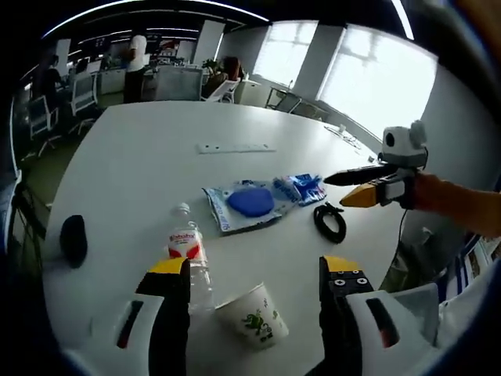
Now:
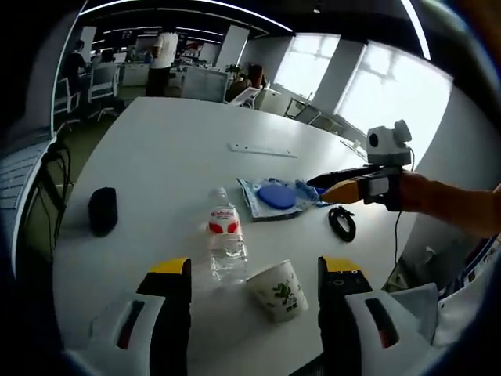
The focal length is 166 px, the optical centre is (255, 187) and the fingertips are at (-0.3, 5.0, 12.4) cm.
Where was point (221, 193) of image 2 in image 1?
[182, 209]
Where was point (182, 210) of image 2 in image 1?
[147, 231]
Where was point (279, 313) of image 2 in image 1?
[254, 343]
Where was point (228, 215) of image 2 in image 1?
[187, 238]
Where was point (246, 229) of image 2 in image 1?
[214, 247]
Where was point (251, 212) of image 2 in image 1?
[220, 226]
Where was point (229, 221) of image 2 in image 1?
[189, 245]
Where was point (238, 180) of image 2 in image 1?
[204, 190]
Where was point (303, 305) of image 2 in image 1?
[281, 332]
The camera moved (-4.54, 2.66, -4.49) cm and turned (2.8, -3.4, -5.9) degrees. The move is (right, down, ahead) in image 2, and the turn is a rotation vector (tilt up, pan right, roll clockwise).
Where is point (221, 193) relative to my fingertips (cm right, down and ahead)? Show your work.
Same point in image 1: (182, 209)
Lens distortion: too large to triangulate
Depth by eye ≈ 30.3 cm
Right of the camera = (x - centre x) × depth / focal length = (221 - 255) × 30.3 / 166 = -6.2 cm
Down from the camera = (y - centre y) × depth / focal length = (193 - 187) × 30.3 / 166 = 1.1 cm
Offset = (right, down, depth) - fingertips = (-6.2, 1.1, 30.3) - (-0.3, 5.0, 12.4) = (-5.9, -3.9, 17.9) cm
Between the fingers? no
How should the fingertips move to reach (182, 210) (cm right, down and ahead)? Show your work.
Same point in image 1: (147, 231)
Lens distortion: too large to triangulate
Depth by eye ≈ 29.1 cm
Right of the camera ≈ -13.7 cm
Down from the camera ≈ 4.4 cm
Offset = (right, down, depth) - fingertips = (-13.7, 4.4, 29.1) - (-0.3, 5.0, 12.4) = (-13.4, -0.6, 16.7) cm
Between the fingers? no
